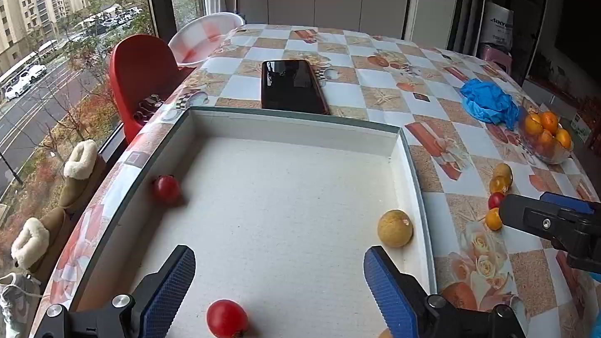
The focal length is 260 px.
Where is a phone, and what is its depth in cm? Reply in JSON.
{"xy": [289, 87], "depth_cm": 32.0}
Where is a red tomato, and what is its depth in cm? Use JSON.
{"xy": [226, 318], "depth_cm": 12.1}
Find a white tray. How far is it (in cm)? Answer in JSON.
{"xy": [289, 196], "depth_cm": 20.8}
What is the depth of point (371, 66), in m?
0.398
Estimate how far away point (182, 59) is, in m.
1.128
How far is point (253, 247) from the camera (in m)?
0.176
